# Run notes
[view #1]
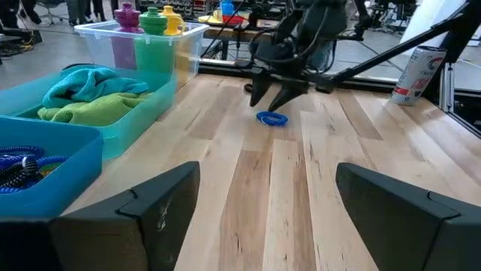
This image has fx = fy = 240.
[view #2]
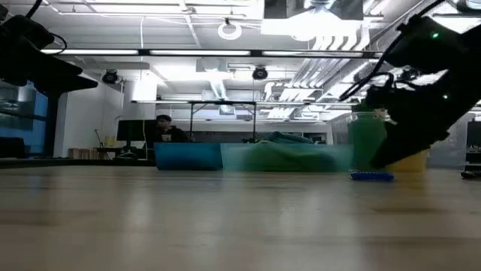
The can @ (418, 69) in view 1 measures 0.076 m across.
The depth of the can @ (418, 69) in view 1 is 0.653 m.
